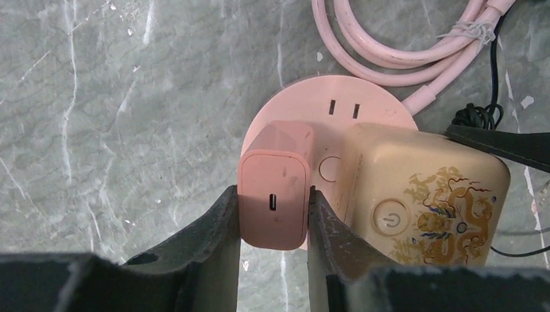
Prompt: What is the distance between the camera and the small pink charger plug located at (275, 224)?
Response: 13.2 centimeters

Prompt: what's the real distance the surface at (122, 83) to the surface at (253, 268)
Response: 14.6 centimeters

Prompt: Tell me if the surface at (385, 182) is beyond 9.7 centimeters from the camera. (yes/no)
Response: yes

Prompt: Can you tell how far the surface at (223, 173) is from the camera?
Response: 22.1 centimeters

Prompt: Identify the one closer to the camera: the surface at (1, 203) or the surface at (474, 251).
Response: the surface at (474, 251)

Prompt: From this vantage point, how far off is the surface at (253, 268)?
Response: 23.7 centimeters

